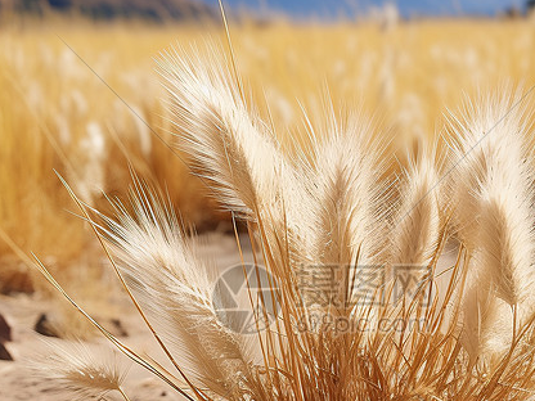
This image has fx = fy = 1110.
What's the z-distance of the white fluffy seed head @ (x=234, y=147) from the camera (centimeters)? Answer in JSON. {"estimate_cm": 76.2}
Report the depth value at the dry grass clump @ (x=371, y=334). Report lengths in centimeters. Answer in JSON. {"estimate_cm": 81.8}
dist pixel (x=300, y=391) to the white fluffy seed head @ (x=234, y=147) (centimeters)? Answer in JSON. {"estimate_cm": 18.4}
